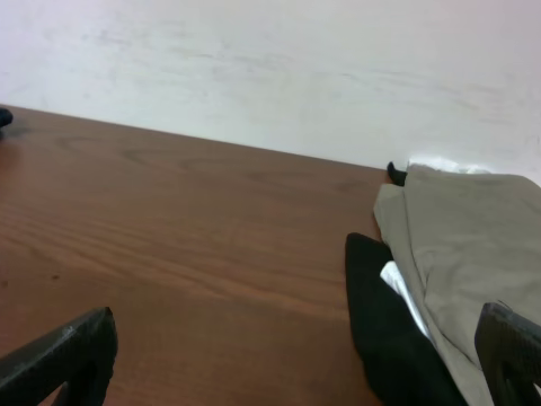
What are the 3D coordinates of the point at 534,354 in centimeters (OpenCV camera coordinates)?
(5.2, 3.0, 6.8)

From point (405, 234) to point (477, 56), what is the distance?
11.29 inches

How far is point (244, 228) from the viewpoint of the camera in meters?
0.426

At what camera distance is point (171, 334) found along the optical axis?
11.65 inches

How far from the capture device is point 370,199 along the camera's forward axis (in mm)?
506

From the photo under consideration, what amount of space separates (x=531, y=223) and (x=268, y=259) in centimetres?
30.9

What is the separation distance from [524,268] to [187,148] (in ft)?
1.607

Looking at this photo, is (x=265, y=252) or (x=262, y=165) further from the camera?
(x=262, y=165)

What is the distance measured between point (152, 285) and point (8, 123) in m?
0.428

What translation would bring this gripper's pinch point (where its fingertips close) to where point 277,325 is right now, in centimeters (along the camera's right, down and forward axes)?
(0.1, 6.9, 21.5)

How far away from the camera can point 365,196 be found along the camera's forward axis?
1.680 feet

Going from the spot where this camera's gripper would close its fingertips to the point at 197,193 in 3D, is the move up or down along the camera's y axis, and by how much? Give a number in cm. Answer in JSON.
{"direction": "up", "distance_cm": 4.7}

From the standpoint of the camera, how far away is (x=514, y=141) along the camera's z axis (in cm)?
52.5

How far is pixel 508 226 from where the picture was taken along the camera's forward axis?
402 mm

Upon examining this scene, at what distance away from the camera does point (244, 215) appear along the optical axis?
17.69 inches

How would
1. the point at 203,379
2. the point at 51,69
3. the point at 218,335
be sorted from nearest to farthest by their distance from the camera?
the point at 203,379
the point at 218,335
the point at 51,69

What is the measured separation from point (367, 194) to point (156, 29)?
0.411 metres

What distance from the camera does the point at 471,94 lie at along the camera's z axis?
20.01 inches

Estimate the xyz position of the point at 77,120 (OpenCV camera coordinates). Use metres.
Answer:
(-0.344, -0.148, 0.671)

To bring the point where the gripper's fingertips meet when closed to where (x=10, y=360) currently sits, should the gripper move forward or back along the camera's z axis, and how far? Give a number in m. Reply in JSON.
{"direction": "back", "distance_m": 0.025}

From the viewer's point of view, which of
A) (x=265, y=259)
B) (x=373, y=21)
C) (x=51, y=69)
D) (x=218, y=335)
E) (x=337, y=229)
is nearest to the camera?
(x=218, y=335)

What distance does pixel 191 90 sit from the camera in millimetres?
608

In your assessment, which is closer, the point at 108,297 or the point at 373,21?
the point at 108,297

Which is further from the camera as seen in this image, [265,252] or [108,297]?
[265,252]

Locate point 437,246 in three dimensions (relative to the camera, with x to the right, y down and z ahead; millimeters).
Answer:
(173, 45, 367)

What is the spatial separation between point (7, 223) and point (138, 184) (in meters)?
0.147

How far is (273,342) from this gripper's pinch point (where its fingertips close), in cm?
21.5
